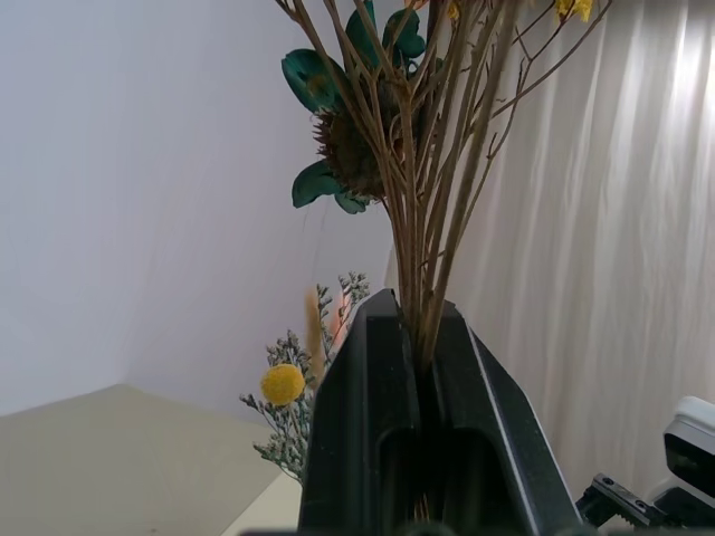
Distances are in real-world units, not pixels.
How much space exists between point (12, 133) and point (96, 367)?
39.6 centimetres

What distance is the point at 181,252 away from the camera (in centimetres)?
89.7

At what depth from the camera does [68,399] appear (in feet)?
2.330

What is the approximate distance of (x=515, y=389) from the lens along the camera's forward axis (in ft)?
0.212

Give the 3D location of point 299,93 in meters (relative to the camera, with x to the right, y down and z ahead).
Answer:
(-0.015, -0.047, 0.115)

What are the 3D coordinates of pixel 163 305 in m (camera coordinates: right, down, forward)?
(-0.391, 0.071, 0.876)

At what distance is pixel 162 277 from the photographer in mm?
858

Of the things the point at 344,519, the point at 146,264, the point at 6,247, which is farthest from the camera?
the point at 146,264

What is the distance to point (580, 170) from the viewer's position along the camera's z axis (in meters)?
1.578

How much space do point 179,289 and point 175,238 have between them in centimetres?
11.2

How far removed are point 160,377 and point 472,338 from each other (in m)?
0.962

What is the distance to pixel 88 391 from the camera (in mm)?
745

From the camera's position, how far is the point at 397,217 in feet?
0.255

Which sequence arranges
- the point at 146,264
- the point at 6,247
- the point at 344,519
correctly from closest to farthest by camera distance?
the point at 344,519
the point at 6,247
the point at 146,264

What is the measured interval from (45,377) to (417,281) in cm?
76.9

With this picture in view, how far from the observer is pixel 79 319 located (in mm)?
697

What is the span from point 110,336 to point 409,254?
830 millimetres

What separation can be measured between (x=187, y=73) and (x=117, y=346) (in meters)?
0.523

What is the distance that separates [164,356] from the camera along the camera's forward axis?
0.905 meters

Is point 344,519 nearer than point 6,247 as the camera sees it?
Yes

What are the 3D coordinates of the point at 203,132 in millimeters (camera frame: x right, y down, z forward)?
(-316, -282, 889)

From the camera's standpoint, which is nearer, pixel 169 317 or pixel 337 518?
pixel 337 518

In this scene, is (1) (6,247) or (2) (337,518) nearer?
(2) (337,518)
